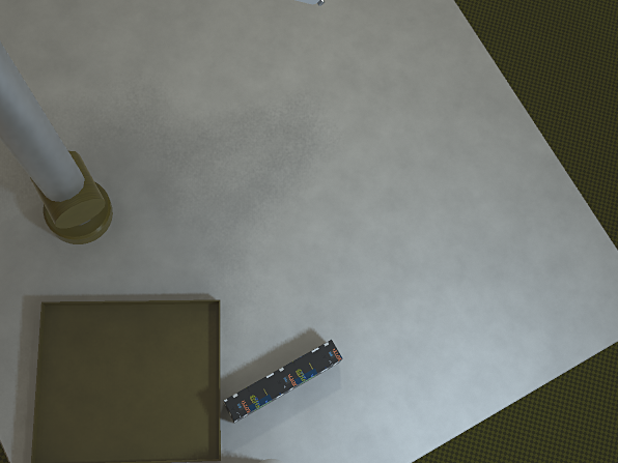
### What's the distance from my viewpoint to the box located at (282, 381) in m? Round it. Number only.
1.3

### Guess how far the tray located at (128, 383) is from the lens. Use m. Round it. Number only.
1.3

### Let me know the depth of the spot at pixel (347, 367). Use m. Round it. Number only.
1.3

